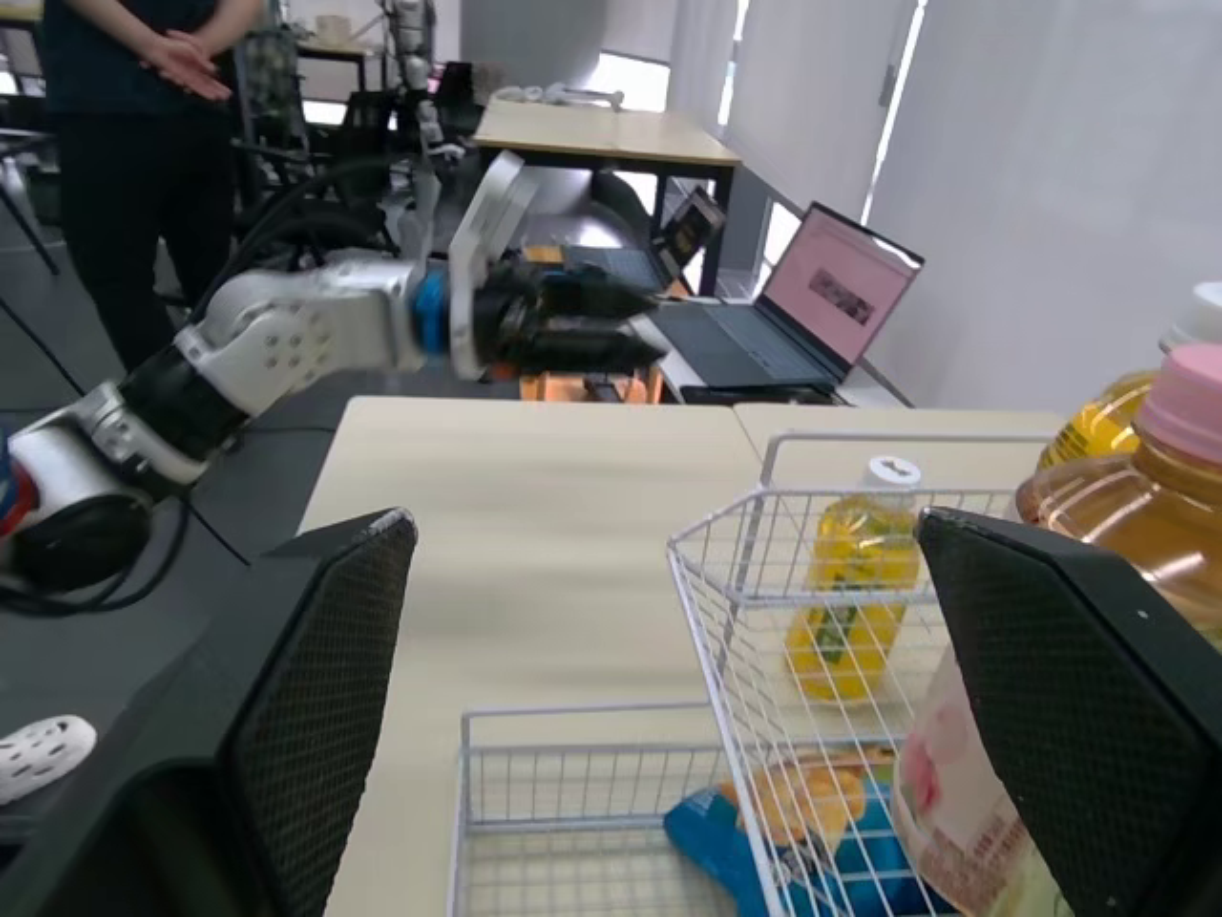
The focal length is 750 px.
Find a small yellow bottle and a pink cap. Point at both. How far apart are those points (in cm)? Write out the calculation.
Small yellow bottle: at (837, 644), depth ≈ 43.5 cm
Pink cap: at (1180, 411), depth ≈ 14.7 cm
Offset across the image ≈ 11.8 cm
Depth offset = 43.5 − 14.7 = 28.8 cm
Distance = √(offset across the image² + depth offset²) = √(11.8² + 28.8²) = 31.1 cm
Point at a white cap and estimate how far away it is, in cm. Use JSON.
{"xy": [1190, 329], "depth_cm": 19.5}
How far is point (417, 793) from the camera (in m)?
0.383
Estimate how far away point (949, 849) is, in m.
0.193
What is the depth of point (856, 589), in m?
0.414
